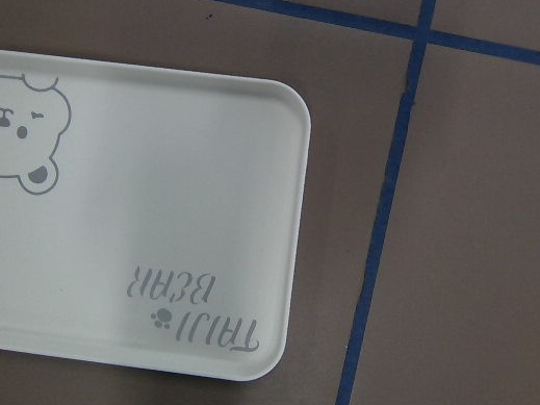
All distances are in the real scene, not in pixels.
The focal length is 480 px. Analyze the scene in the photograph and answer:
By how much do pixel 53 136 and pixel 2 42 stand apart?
3.26 inches

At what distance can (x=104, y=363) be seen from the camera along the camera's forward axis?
0.374 metres

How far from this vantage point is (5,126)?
0.368 metres

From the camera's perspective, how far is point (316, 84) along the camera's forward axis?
1.178 ft

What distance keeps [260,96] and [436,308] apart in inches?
8.17

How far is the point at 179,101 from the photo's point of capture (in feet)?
1.187

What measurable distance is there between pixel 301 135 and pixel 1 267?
0.250m

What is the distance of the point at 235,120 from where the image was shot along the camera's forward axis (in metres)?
0.361

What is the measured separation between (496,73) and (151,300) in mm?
311

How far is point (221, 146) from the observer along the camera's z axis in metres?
0.362

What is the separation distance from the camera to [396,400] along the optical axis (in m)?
0.368

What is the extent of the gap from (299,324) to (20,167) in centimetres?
24.4

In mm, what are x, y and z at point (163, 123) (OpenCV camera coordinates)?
(-80, -60, 363)

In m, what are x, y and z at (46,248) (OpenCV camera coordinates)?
(-0.171, 0.035, 0.371)

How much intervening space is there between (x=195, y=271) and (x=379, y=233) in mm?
142

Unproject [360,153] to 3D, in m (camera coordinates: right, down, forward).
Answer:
(0.068, -0.037, 0.360)

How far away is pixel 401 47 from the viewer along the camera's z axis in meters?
0.356

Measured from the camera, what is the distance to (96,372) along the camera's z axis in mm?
375
